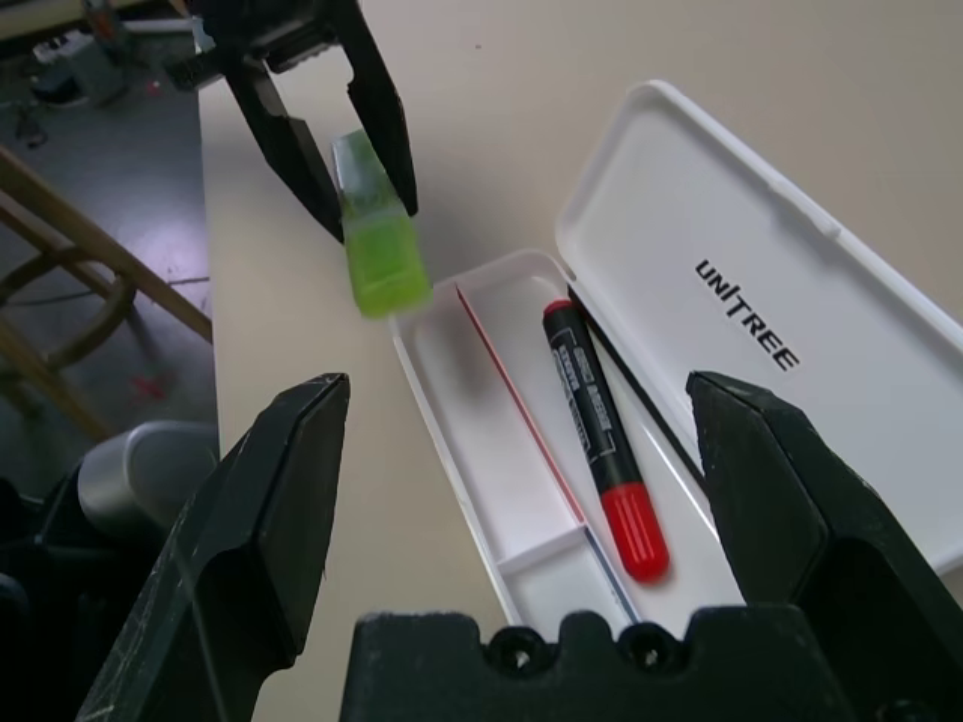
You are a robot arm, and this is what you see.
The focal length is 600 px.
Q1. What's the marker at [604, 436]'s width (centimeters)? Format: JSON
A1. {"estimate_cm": 1.7}

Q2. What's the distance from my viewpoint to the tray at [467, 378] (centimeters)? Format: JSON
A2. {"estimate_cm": 26.4}

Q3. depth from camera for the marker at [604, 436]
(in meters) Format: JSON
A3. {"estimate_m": 0.228}

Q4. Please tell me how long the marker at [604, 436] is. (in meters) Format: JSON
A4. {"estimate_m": 0.124}

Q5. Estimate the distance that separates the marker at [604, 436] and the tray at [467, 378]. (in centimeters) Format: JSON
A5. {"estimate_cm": 6.7}

